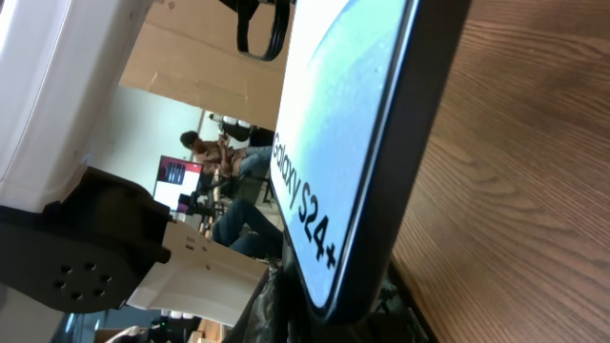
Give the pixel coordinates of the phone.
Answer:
(353,143)

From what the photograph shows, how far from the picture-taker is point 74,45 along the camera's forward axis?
0.164m

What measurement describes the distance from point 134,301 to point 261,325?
0.742 ft

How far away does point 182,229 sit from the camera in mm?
273

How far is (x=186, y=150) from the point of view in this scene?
3544 mm

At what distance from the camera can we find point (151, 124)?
11.221 feet

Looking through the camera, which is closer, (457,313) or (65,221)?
(65,221)

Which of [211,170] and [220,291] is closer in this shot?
[220,291]

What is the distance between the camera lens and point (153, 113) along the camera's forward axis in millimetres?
3424

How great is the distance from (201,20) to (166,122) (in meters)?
3.069

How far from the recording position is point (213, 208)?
2.534 metres

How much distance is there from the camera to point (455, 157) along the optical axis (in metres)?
0.428

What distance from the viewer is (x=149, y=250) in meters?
0.223

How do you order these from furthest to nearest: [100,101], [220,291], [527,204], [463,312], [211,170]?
[211,170]
[463,312]
[527,204]
[220,291]
[100,101]

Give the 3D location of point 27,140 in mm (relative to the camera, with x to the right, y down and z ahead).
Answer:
(-157, -17, 175)

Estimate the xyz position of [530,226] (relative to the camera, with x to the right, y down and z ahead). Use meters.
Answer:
(0.236, 0.058, 0.317)

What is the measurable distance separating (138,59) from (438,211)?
2.199 ft

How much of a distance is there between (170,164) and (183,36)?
8.145 ft
